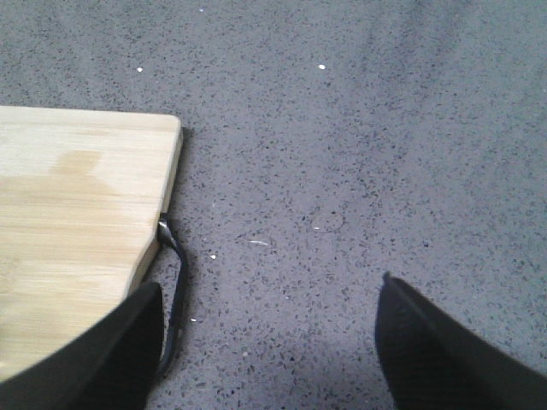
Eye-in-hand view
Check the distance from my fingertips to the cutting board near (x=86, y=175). The gap is 7.5 in.
